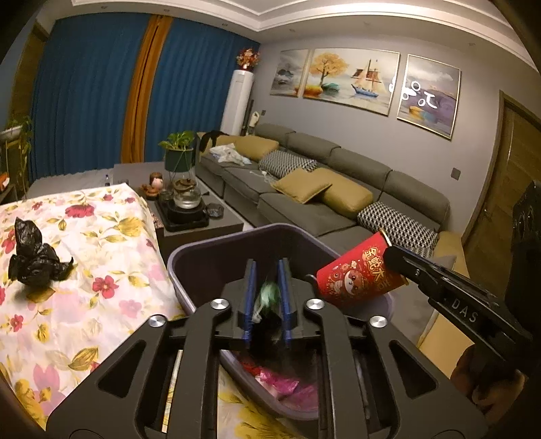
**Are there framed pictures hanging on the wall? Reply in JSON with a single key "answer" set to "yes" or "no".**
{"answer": "yes"}

**What's the depth of point (x=241, y=324) in this frame?**
73 millimeters

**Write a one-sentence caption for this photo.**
Black robot grippers work around a dark bin and a red patterned object in a living room.

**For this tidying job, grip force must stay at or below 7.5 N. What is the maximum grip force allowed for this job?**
7.5 N

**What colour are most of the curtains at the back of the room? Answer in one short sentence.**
Most of the curtains are dark blue.

